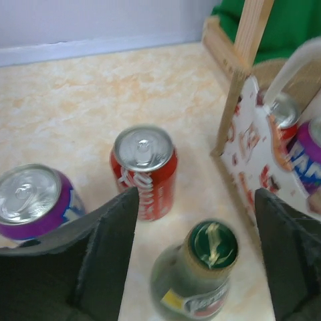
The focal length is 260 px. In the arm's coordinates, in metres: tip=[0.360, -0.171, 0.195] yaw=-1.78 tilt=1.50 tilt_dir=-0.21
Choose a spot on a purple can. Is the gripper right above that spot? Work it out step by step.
Purple can: at (28, 201)
Spot straight below the gripper: (183, 270)
Error right in the image ≈ -0.126 m
Error up in the image ≈ 0.019 m
Image right, in the arm's axes = (cos(yaw), sin(yaw)) = (cos(-1.78), sin(-1.78)) = (-0.208, -0.978)
Image up, in the arm's axes = (-sin(yaw), cos(yaw)) = (0.978, -0.208)
Move = error right × image right + error up × image up = -0.126 × (-0.208, -0.978) + 0.019 × (0.978, -0.208) = (0.045, 0.119) m
New position = tip + move = (0.360, -0.171) + (0.045, 0.119) = (0.405, -0.052) m
Length of the move = √(0.045² + 0.119²) = 0.127 m
Lined up (within 0.02 m)? 0.127 ≥ 0.02, so no
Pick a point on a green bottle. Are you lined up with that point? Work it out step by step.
Green bottle: at (204, 268)
Spot straight below the gripper: (183, 270)
Error right in the image ≈ 0.003 m
Error up in the image ≈ -0.041 m
Image right, in the arm's axes = (cos(yaw), sin(yaw)) = (cos(-1.78), sin(-1.78)) = (-0.208, -0.978)
Image up, in the arm's axes = (-sin(yaw), cos(yaw)) = (0.978, -0.208)
Move = error right × image right + error up × image up = 0.003 × (-0.208, -0.978) + (-0.041) × (0.978, -0.208) = (-0.041, 0.006) m
New position = tip + move = (0.360, -0.171) + (-0.041, 0.006) = (0.319, -0.165) m
Length of the move = √((-0.041)² + 0.006²) = 0.041 m
Lined up (within 0.02 m)? 0.041 ≥ 0.02, so no
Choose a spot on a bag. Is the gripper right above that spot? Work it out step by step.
Bag: at (245, 151)
Spot straight below the gripper: (183, 270)
Error right in the image ≈ 0.059 m
Error up in the image ≈ 0.106 m
Image right, in the arm's axes = (cos(yaw), sin(yaw)) = (cos(-1.78), sin(-1.78)) = (-0.208, -0.978)
Image up, in the arm's axes = (-sin(yaw), cos(yaw)) = (0.978, -0.208)
Move = error right × image right + error up × image up = 0.059 × (-0.208, -0.978) + 0.106 × (0.978, -0.208) = (0.091, -0.080) m
New position = tip + move = (0.360, -0.171) + (0.091, -0.080) = (0.451, -0.251) m
Length of the move = √(0.091² + (-0.080)²) = 0.121 m
Lined up (within 0.02 m)? 0.121 ≥ 0.02, so no
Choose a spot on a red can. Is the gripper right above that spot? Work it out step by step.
Red can: at (282, 112)
Spot straight below the gripper: (183, 270)
Error right in the image ≈ 0.096 m
Error up in the image ≈ 0.138 m
Image right, in the arm's axes = (cos(yaw), sin(yaw)) = (cos(-1.78), sin(-1.78)) = (-0.208, -0.978)
Image up, in the arm's axes = (-sin(yaw), cos(yaw)) = (0.978, -0.208)
Move = error right × image right + error up × image up = 0.096 × (-0.208, -0.978) + 0.138 × (0.978, -0.208) = (0.115, -0.123) m
New position = tip + move = (0.360, -0.171) + (0.115, -0.123) = (0.475, -0.294) m
Length of the move = √(0.115² + (-0.123)²) = 0.168 m
Lined up (within 0.02 m)? 0.168 ≥ 0.02, so no
